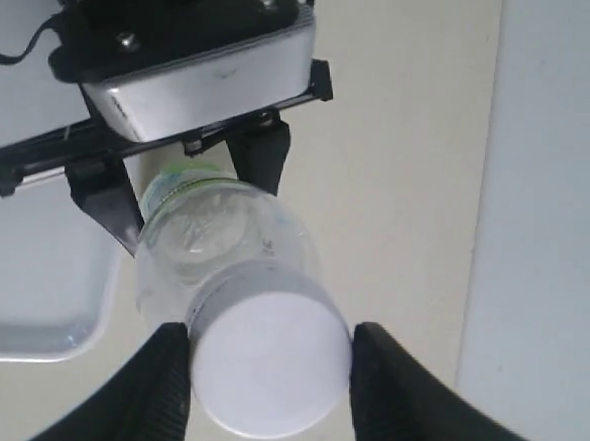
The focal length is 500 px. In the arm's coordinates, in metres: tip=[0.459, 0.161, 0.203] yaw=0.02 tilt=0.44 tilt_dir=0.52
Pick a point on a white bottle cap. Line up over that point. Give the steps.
White bottle cap: at (267, 368)
Going straight down, the gripper lands at: (132, 222)
Offset right in the image ≈ -0.010 m, ignoring height (the point only appears right of the landing spot because of the viewpoint)
Offset up in the image ≈ 0.009 m, ignoring height (the point only appears below the landing spot because of the viewpoint)
Image right, in the arm's axes = (cos(yaw), sin(yaw)) = (cos(0.02), sin(0.02)) = (1.000, 0.020)
Image up, in the arm's axes = (-sin(yaw), cos(yaw)) = (-0.020, 1.000)
Move = offset right × image right + offset up × image up = -0.010 × (1.000, 0.020) + 0.009 × (-0.020, 1.000) = (-0.010, 0.009) m
New position = tip + move = (0.459, 0.161) + (-0.010, 0.009) = (0.449, 0.170) m
Distance to move = √((-0.010)² + 0.009²) = 0.013 m
Lined up already (within 0.02 m)? 0.013 < 0.02, so yes
